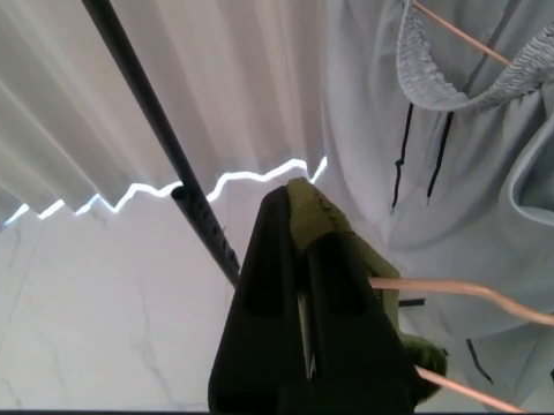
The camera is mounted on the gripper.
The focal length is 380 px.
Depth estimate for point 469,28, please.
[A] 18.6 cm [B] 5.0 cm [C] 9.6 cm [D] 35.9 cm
D
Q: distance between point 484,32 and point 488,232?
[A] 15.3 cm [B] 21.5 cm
B
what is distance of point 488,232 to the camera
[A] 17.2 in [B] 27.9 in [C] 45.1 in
A
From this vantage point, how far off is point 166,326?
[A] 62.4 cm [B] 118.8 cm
B
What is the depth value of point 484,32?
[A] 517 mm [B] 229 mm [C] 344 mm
C
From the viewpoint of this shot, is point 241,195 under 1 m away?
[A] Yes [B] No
B
